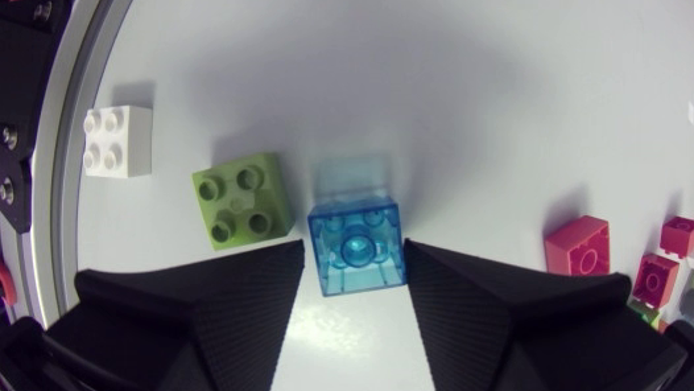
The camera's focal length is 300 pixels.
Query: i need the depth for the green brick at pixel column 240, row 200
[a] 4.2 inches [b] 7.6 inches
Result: [a]
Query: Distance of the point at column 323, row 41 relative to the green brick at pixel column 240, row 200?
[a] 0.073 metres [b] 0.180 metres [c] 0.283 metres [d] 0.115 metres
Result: [a]
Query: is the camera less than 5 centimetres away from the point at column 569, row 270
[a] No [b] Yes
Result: [a]
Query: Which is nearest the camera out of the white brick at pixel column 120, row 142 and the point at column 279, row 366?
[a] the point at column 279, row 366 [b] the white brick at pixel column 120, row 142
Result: [b]
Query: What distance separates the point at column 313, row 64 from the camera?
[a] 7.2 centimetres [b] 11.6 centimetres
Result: [b]
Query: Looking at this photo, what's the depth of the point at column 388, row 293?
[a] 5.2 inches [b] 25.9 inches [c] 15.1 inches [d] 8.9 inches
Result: [a]
